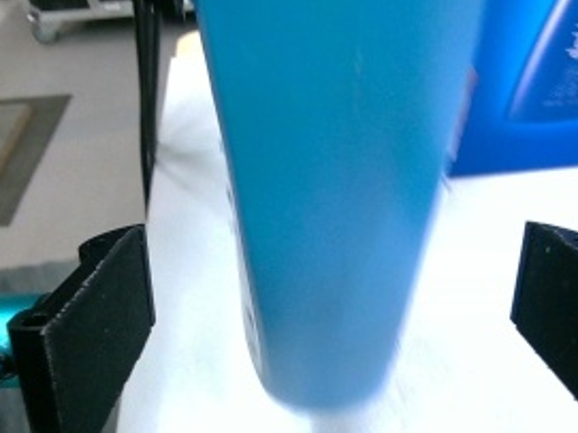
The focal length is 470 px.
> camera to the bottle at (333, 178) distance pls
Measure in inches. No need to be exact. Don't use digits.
Three inches
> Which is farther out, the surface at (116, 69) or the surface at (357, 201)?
The surface at (116, 69)
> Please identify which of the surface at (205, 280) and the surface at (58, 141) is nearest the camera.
The surface at (205, 280)
